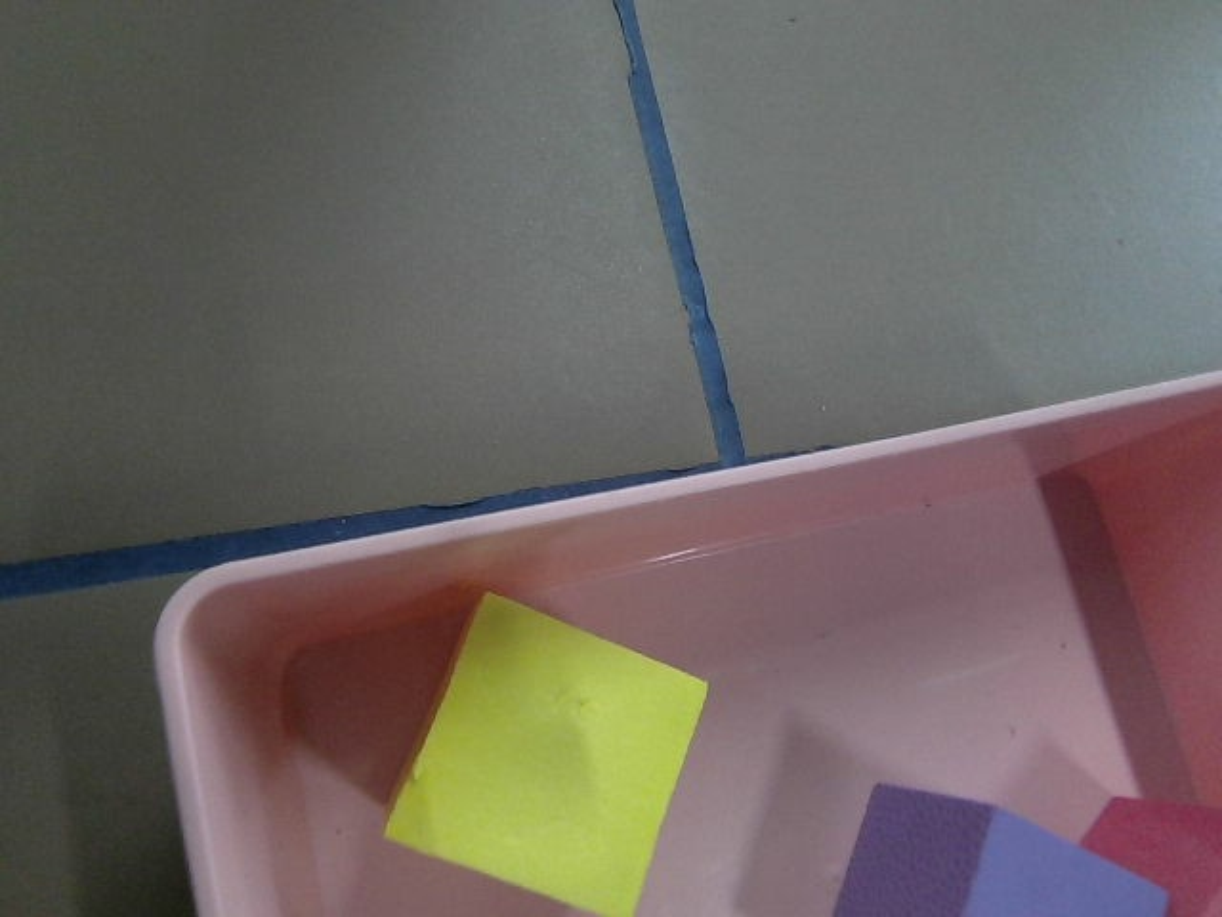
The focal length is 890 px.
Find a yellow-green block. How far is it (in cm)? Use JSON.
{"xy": [548, 759], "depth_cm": 21.9}
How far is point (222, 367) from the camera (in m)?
0.28
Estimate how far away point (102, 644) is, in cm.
25.2
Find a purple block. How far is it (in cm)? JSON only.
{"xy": [936, 854], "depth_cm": 25.2}
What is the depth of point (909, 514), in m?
0.33
